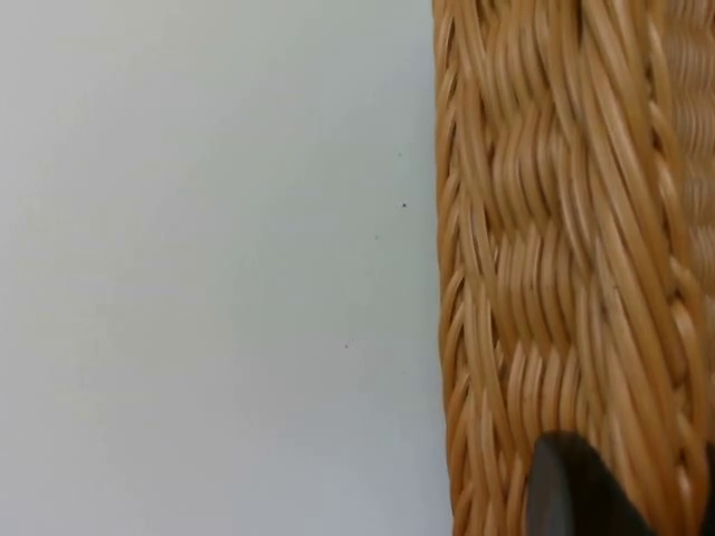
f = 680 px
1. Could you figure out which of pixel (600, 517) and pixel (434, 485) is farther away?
pixel (434, 485)
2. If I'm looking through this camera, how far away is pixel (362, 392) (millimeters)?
about 310 millimetres
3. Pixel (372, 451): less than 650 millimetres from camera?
yes
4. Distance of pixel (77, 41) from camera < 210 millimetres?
no
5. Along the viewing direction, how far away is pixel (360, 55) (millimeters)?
about 320 millimetres
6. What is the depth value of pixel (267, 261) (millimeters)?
about 293 millimetres
